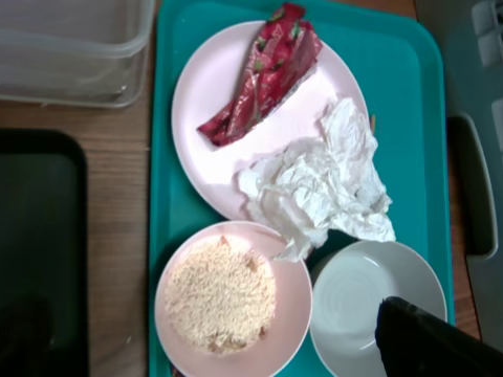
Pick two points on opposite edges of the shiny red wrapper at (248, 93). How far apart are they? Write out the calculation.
Actual size ≈ 12.4 cm
Opposite edges: (211, 139), (308, 22)
Size in pixels = √((308 - 211)² + (139 - 22)²) = 152 px
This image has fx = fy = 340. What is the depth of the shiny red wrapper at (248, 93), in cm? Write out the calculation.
Distance from the camera = focal length × actual size / size in pixels = 340 × 12.4 / 152 = 27.7 cm
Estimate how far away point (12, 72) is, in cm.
24.3
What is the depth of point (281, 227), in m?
0.279
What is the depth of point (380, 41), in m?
0.359
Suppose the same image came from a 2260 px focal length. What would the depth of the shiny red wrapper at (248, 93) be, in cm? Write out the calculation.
Distance from the camera = focal length × actual size / size in pixels = 2260 × 12.4 / 152 = 184.4 cm
